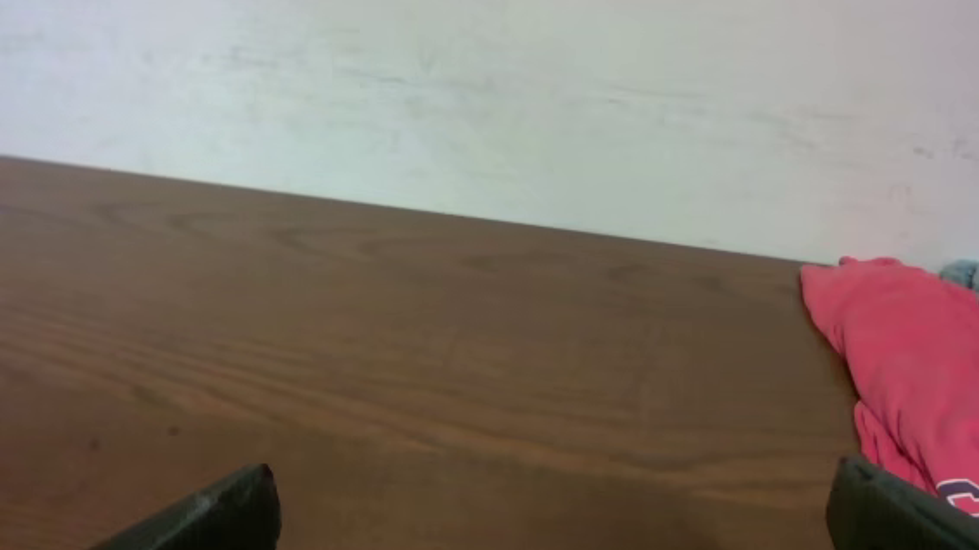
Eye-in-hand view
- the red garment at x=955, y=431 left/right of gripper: right
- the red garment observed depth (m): 0.33
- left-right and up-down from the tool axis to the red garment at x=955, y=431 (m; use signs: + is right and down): (0.24, 0.13)
